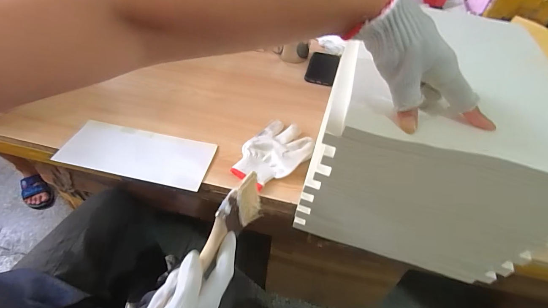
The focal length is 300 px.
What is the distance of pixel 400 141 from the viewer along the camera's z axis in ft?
0.924

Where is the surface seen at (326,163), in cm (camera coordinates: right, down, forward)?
(5.9, 1.0, 33.3)

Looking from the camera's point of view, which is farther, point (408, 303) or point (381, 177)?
point (408, 303)

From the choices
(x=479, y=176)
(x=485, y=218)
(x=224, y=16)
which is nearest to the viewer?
(x=224, y=16)

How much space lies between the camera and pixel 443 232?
35.9 centimetres

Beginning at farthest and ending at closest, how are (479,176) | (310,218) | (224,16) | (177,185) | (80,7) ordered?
(177,185), (310,218), (479,176), (224,16), (80,7)

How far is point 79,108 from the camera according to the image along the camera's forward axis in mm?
604

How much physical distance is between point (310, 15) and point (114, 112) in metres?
0.506

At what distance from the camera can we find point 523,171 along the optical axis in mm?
265

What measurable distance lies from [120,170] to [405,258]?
0.466 meters

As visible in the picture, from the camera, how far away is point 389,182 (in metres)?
0.331

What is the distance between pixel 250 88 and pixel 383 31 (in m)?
0.475

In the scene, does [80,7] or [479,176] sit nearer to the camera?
[80,7]

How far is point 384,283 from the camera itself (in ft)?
3.005

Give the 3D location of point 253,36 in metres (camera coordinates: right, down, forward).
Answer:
(-0.017, -0.097, 0.243)

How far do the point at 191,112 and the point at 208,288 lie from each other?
0.389m

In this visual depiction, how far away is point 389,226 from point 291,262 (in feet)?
1.995

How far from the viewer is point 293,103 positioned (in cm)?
67.6

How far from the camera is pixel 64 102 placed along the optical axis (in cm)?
61.7

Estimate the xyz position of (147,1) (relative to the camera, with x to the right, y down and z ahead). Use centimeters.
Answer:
(-9.1, -10.9, 21.2)

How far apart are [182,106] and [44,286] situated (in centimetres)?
39.7

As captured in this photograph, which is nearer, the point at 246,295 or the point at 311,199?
the point at 311,199

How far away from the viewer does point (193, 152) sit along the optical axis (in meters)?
0.541
